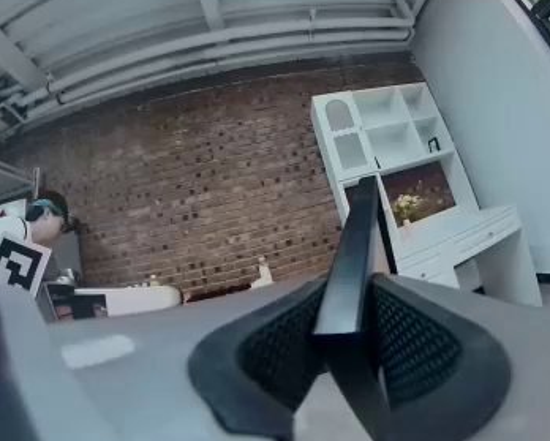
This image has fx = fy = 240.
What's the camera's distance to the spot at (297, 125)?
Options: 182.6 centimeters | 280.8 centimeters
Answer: 182.6 centimeters
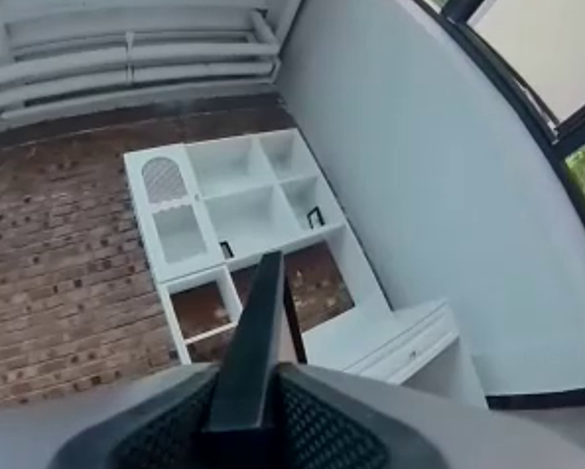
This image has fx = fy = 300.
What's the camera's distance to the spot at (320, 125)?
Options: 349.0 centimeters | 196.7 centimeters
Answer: 196.7 centimeters
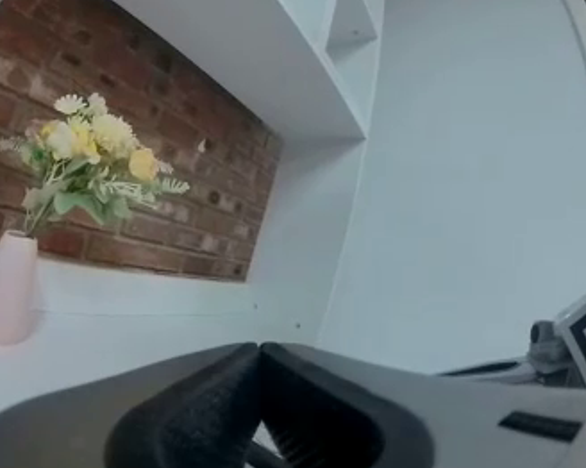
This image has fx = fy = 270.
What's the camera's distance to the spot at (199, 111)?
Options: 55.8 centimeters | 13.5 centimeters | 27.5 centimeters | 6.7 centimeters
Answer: 55.8 centimeters
